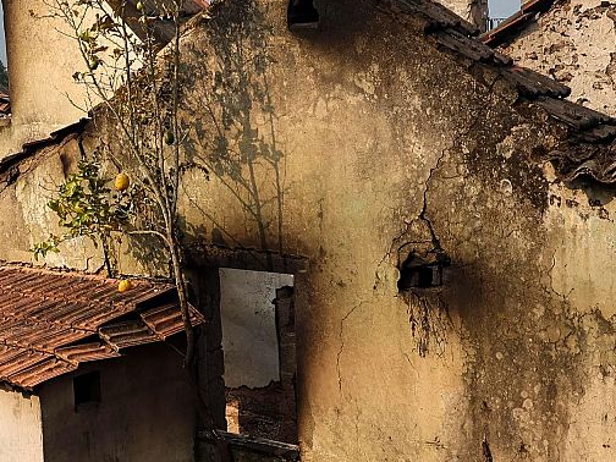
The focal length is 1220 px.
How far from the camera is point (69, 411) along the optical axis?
7.33 metres

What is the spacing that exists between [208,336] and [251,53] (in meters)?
1.95

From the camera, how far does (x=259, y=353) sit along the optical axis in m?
13.6

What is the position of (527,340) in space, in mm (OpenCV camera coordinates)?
(1132, 576, 6524)

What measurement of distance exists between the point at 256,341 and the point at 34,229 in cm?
512

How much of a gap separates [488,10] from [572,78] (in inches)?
273

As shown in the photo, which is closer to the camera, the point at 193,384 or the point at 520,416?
the point at 520,416

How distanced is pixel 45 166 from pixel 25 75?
4.23 m

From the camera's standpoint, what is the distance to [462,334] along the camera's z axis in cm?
679

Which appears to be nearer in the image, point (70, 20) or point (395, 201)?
point (395, 201)

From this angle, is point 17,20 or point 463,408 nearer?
point 463,408

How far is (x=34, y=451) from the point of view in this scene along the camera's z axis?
23.6 feet

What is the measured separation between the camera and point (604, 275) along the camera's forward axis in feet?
20.3

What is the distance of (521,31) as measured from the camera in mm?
11143

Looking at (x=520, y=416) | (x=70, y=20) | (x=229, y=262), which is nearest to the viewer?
(x=520, y=416)

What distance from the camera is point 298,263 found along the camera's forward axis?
7515mm

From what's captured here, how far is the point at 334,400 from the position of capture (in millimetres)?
7424

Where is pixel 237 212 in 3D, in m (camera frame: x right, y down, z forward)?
(-0.45, -0.12, 7.77)

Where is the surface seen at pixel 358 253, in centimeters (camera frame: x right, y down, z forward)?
(29, 14, 722)

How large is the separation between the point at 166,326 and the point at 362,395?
1397 mm

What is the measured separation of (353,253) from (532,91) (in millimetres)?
1415

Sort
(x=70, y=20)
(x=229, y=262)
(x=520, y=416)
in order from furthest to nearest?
(x=70, y=20) > (x=229, y=262) > (x=520, y=416)

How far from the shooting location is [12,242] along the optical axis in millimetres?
9027
